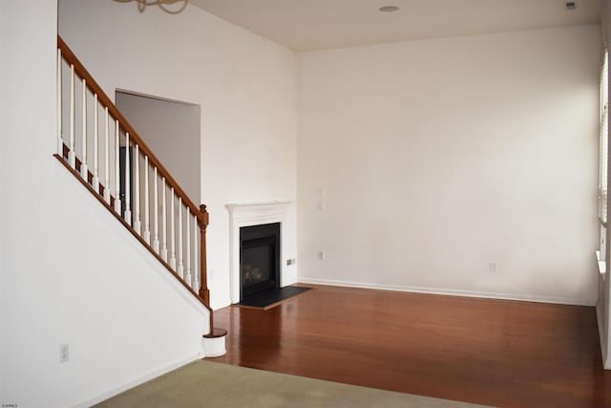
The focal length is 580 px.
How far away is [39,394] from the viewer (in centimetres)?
353

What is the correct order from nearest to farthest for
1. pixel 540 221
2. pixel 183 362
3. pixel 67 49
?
pixel 67 49
pixel 183 362
pixel 540 221

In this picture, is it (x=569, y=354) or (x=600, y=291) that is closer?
(x=569, y=354)

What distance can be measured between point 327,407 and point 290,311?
2.93m

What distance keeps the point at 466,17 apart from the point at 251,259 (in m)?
3.98

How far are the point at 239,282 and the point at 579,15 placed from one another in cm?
508

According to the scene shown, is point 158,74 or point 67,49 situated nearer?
point 67,49

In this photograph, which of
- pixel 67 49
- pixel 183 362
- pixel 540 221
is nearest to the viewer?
pixel 67 49

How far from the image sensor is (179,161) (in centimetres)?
674

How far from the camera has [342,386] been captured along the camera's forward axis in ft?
13.9

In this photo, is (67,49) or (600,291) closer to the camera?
(67,49)

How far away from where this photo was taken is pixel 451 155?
7.80 metres

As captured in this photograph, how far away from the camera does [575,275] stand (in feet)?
23.7

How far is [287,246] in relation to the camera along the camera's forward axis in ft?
28.0

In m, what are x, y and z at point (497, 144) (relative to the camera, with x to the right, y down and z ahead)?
(2.48, -0.76, 7.55)

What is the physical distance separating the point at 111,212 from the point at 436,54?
5.30m

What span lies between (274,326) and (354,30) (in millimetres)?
3836

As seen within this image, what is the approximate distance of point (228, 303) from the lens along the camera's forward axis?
7156mm

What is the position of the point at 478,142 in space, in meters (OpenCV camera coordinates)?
(2.27, -0.80, 7.65)

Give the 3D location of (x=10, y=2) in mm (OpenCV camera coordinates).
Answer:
(-1685, -1149, 3334)

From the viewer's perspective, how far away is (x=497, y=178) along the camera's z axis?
24.8 ft

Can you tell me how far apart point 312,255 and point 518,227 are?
9.58ft

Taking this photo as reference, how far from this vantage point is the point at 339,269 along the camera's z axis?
8508 mm
